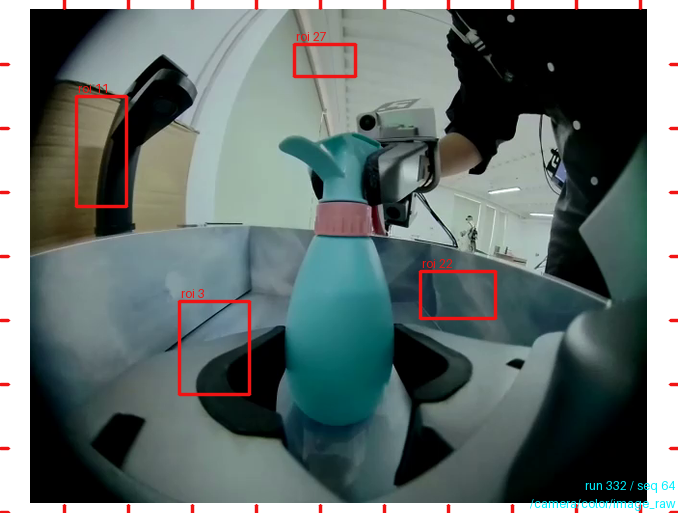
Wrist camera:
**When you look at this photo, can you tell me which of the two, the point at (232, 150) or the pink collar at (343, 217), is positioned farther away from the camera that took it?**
point at (232, 150)

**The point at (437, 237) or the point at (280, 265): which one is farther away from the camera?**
point at (437, 237)

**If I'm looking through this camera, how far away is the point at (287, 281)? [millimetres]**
284

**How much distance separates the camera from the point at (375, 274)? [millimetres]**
88

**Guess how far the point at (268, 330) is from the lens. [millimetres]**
87

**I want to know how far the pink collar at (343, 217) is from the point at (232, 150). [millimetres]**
690

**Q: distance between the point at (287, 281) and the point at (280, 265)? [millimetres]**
37

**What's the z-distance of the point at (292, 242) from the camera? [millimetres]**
266

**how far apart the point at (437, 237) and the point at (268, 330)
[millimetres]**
3932

